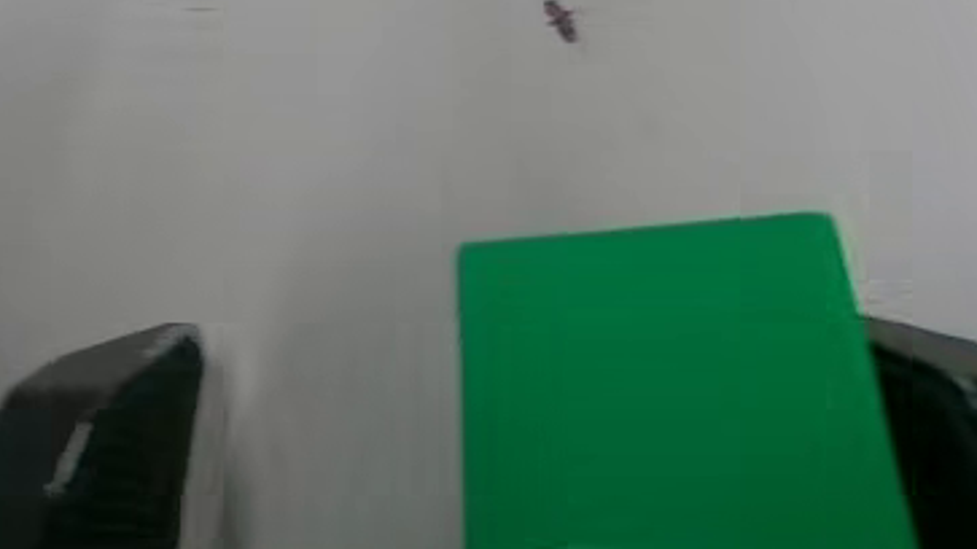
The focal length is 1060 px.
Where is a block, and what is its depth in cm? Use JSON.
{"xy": [684, 501], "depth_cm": 7.2}
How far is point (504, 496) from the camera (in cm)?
7.5
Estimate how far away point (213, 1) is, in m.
0.14
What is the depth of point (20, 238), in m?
0.12
